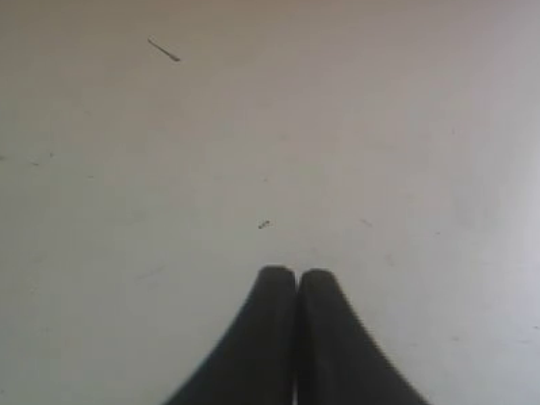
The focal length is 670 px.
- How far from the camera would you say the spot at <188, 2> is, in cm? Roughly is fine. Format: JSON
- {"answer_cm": 50}
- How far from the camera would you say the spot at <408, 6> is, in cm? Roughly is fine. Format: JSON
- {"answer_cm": 53}
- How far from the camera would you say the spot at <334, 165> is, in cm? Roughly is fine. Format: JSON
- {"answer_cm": 35}
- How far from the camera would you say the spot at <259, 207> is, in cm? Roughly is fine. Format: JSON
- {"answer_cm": 32}
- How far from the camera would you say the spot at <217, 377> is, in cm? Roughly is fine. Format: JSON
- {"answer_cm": 8}
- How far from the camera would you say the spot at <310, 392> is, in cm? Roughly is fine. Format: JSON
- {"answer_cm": 9}
